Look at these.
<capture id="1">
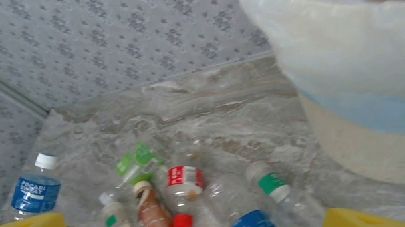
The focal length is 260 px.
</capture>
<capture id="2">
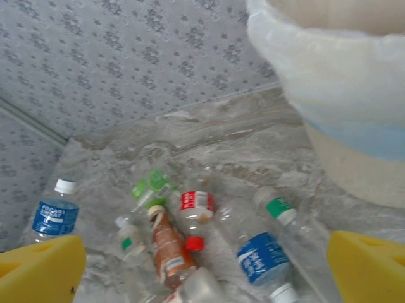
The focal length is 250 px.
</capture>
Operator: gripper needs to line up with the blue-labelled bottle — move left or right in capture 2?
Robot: Left.
